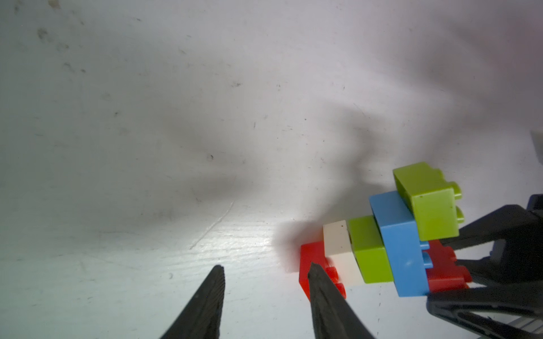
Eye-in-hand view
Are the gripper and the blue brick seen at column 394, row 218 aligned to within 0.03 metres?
no
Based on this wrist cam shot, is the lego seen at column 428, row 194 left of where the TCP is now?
no
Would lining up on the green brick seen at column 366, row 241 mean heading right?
yes
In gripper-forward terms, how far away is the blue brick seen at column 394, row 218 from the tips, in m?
Estimated 0.027 metres.
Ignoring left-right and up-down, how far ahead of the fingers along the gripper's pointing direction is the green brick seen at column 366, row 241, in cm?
About 2.8 centimetres, forward only.
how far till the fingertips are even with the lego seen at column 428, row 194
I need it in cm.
It's 2.5 centimetres.
